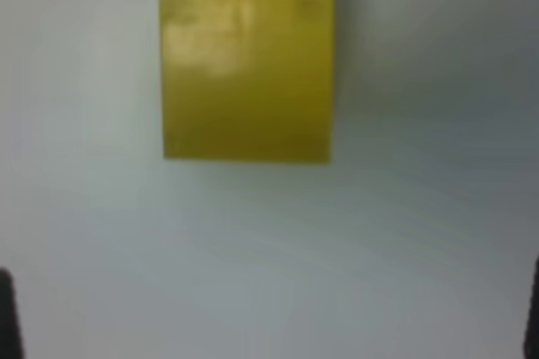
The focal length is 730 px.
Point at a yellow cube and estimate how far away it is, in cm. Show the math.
Pixel: (248, 75)
Edge pixels: (162, 74), (332, 74)
Apparent size = 332 - 162 = 170 px
Physical size ~ 3.9 cm
Depth = focal length * physical size / apparent size = 730 * 3.9 / 170 = 16.7 cm
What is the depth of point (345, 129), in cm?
20.5
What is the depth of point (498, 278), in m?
0.208
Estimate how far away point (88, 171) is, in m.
0.213
